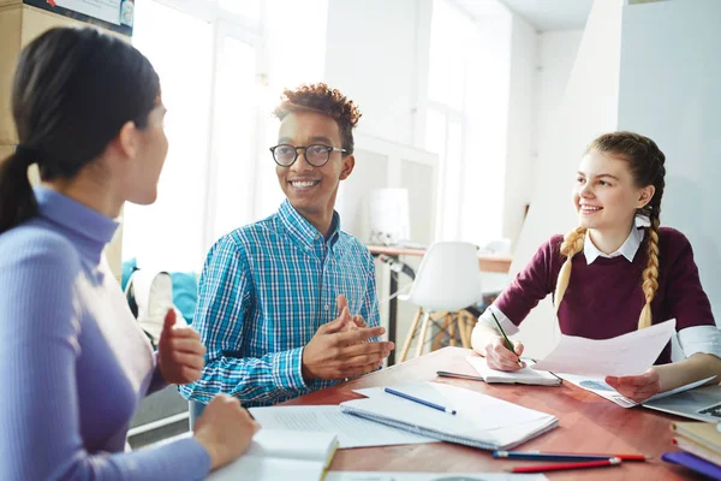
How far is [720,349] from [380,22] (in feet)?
14.1

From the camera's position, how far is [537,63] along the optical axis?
846 cm

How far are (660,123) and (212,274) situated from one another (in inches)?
65.3

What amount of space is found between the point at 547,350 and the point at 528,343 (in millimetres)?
92

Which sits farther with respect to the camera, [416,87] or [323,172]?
[416,87]

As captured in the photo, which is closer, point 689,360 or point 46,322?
point 46,322

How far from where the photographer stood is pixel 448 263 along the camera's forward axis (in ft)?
12.2

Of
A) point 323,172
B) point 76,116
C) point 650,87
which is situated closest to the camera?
point 76,116

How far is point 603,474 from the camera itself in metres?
0.79

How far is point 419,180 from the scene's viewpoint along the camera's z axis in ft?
17.3

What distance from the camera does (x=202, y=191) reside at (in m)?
4.08

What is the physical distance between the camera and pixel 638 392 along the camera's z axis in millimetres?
1130

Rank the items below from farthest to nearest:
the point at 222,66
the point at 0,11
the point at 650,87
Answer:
the point at 222,66
the point at 650,87
the point at 0,11

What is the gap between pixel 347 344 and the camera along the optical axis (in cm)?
110

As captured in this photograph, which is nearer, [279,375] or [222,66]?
[279,375]

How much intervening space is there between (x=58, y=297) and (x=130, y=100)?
246mm

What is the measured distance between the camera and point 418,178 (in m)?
5.24

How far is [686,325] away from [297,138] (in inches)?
40.4

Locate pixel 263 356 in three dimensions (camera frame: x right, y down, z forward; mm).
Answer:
(-192, 230, 1209)

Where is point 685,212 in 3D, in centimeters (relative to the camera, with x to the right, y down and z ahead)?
(111, -10, 207)

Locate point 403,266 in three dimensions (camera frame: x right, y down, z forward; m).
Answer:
(0.29, 0.18, 4.20)

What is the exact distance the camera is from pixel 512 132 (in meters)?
7.84

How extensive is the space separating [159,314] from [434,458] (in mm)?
2316
